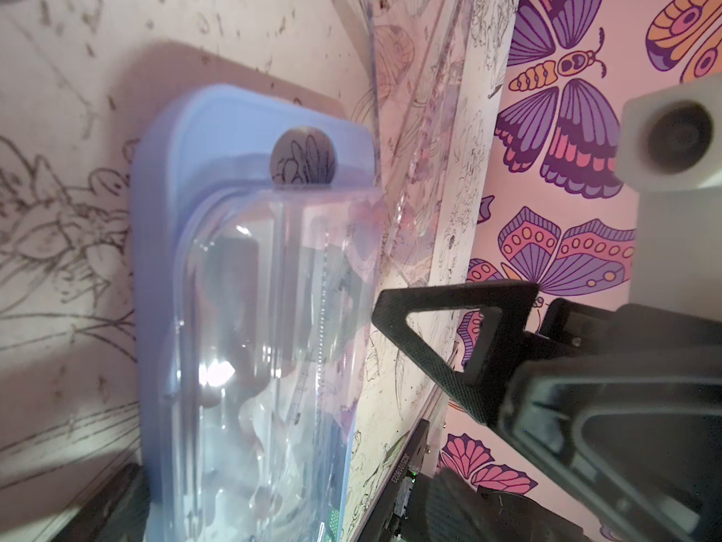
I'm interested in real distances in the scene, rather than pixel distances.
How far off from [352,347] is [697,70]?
1.890ft

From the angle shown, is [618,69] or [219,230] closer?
[219,230]

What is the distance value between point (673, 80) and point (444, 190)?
1.186ft

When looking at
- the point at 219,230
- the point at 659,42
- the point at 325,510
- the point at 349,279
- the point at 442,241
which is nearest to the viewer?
the point at 219,230

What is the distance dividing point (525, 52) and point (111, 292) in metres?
0.62

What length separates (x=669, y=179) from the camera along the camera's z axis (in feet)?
0.49

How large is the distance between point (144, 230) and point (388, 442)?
12.81 inches

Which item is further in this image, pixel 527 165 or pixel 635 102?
pixel 527 165

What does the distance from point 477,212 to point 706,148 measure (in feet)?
1.45

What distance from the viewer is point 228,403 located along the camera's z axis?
0.08 metres

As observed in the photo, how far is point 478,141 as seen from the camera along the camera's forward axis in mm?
460

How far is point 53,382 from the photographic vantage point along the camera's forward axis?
6.3cm

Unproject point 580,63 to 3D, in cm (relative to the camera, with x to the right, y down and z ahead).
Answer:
(27.2, -24.8, 53.8)

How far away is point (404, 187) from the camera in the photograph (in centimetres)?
23.8

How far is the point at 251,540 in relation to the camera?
107mm

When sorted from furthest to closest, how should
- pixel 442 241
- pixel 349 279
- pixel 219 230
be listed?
pixel 442 241 > pixel 349 279 > pixel 219 230

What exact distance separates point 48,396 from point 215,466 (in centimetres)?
4.0

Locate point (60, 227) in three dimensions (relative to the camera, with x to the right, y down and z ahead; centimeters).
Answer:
(-5.6, -0.8, 6.0)

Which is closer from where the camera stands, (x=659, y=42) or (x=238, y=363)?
(x=238, y=363)

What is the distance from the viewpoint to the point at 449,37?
264 millimetres

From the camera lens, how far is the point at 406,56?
0.20 m

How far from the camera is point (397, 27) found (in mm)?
182

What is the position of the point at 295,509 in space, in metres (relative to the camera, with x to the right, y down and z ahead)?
(-0.024, 0.079, 0.127)
